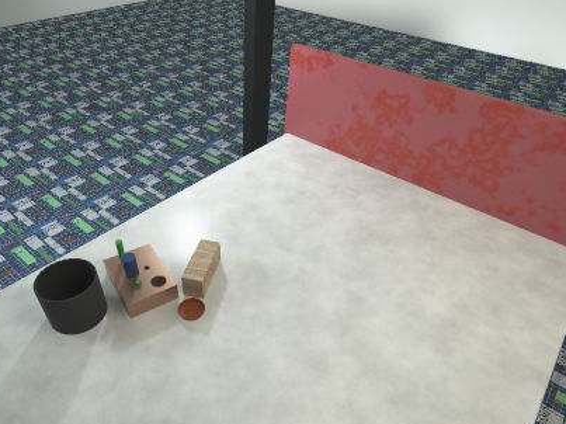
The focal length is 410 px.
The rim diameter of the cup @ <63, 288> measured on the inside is 9.4 cm.
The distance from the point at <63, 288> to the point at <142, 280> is 14.3 cm.
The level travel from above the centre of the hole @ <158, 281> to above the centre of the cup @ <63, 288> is 14.7 cm.
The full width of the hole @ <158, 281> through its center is 2.9 cm.
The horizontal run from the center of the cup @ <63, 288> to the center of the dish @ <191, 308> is 20.2 cm.
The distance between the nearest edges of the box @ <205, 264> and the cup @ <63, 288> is 13.7 cm.
